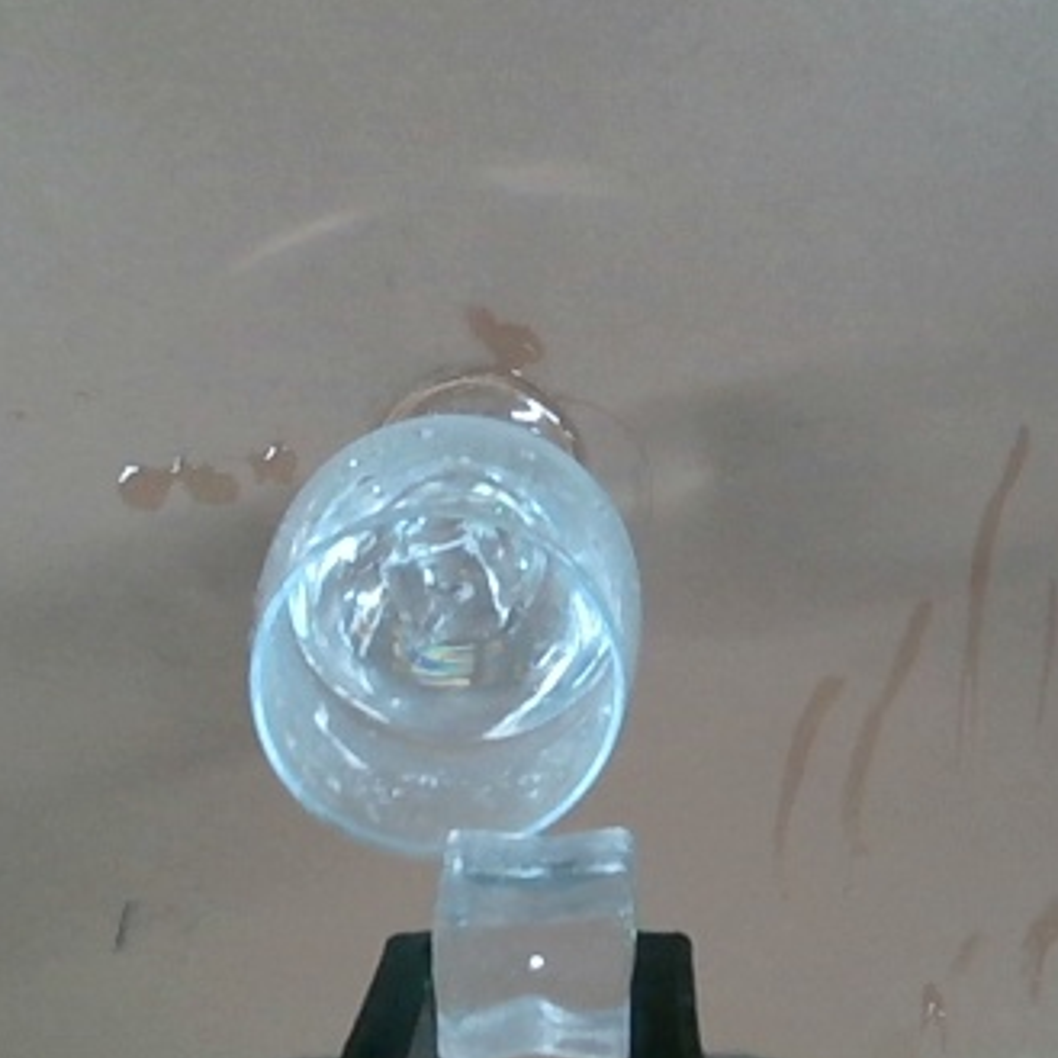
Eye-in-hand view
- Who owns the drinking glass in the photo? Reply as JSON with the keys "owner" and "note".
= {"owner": null, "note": "The photo can't show who owns the glass."}
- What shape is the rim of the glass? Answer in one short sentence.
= The rim of the glass is round.
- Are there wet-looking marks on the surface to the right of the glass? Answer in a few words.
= Yes, there are several streaks.
